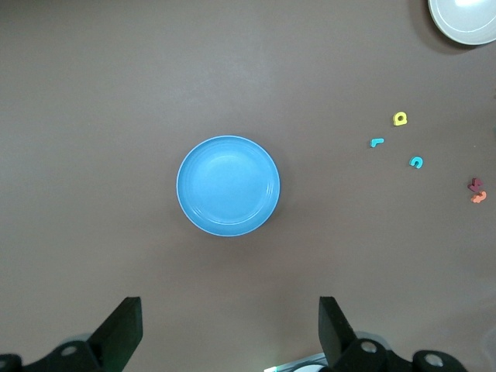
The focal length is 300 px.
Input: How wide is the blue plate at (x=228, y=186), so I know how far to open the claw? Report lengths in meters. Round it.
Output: 0.20 meters
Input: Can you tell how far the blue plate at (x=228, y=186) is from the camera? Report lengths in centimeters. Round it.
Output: 59 centimeters
